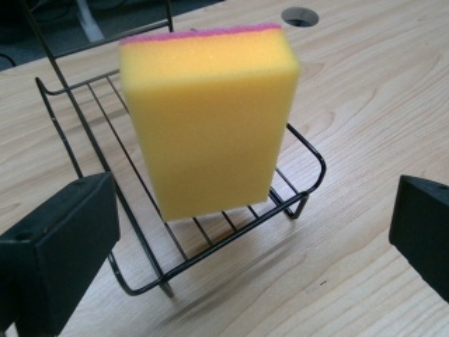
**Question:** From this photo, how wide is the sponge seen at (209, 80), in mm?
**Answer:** 67 mm

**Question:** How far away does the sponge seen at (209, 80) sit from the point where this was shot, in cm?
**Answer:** 11.6 cm

